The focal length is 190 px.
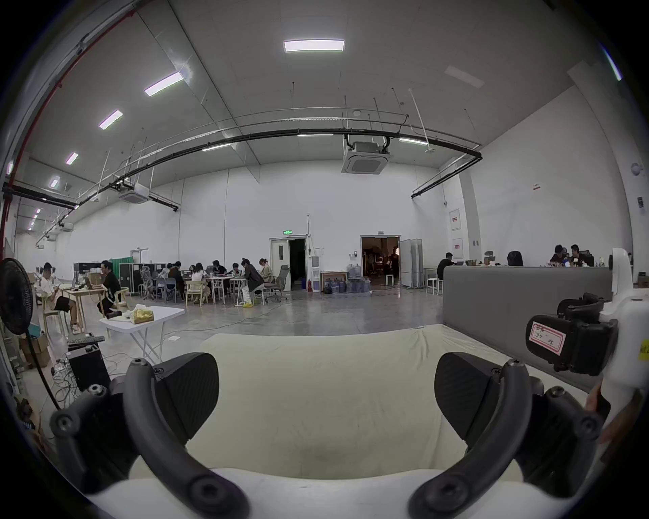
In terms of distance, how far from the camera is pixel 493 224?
5.385m

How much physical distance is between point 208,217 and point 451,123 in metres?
9.700

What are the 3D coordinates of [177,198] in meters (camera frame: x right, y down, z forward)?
(-6.941, -2.922, 7.077)

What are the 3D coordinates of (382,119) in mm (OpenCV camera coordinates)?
(1701, -4156, 4545)

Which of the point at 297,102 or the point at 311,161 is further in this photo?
the point at 311,161

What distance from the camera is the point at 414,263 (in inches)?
254.82

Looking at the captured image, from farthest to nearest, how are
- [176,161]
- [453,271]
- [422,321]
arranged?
1. [176,161]
2. [422,321]
3. [453,271]

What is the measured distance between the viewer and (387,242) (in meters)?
7.989

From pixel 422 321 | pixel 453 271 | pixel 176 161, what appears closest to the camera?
pixel 453 271

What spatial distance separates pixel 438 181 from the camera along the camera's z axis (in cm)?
559.6

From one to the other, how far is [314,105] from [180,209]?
23.914ft

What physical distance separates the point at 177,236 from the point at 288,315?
705.8cm

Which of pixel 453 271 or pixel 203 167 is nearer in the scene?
pixel 453 271

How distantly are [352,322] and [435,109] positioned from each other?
599.8 cm

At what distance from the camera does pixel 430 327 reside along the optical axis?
4.578 feet

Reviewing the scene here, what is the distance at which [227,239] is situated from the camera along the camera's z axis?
23.578ft

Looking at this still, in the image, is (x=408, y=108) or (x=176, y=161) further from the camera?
(x=176, y=161)

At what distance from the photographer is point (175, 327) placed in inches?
105.03

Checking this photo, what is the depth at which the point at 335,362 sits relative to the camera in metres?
1.022

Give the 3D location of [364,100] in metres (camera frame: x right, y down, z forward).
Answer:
(1.049, -4.203, 3.838)

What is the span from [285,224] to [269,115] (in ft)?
13.288

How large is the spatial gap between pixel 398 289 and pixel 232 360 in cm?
665.2

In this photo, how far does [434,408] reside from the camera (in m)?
0.521
